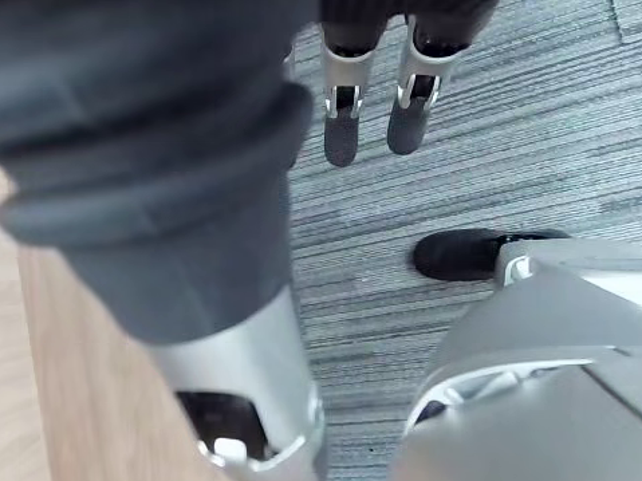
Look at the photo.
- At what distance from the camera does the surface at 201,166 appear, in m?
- 0.05 m
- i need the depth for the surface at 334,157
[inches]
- 8 in
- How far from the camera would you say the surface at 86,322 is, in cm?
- 64 cm
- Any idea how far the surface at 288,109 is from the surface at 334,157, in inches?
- 6 in
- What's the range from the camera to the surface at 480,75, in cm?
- 57 cm
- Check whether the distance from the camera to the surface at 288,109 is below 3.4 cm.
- no
